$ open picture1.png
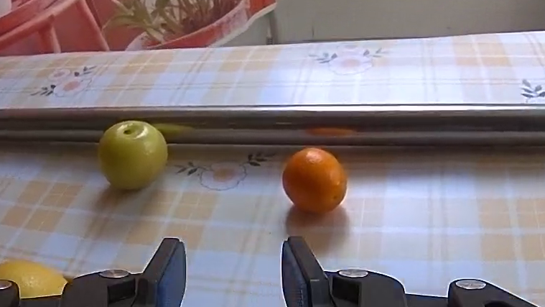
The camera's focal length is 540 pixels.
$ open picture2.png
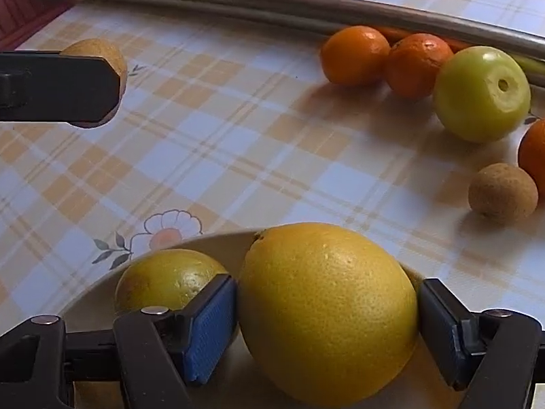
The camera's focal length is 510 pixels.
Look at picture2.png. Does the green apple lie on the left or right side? right
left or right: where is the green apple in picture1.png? left
